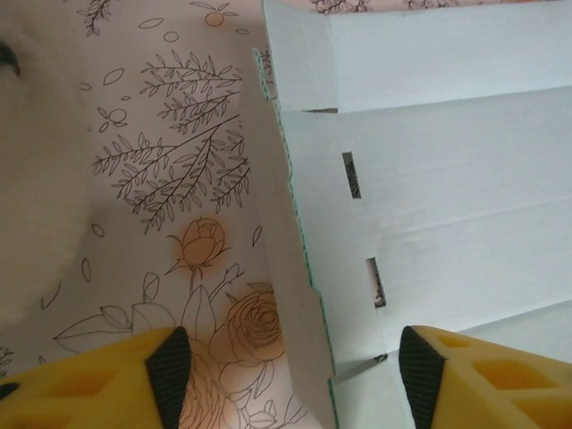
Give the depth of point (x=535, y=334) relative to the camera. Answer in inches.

Maybe 5.9 inches.

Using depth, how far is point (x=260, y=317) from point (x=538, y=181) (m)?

Around 0.148 metres, point to point.

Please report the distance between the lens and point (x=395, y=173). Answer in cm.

Close to 15.6 centimetres.

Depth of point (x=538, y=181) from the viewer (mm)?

The camera is 168 millimetres from point (x=538, y=181).

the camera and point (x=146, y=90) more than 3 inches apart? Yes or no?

yes

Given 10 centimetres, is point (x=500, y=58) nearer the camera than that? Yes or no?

no

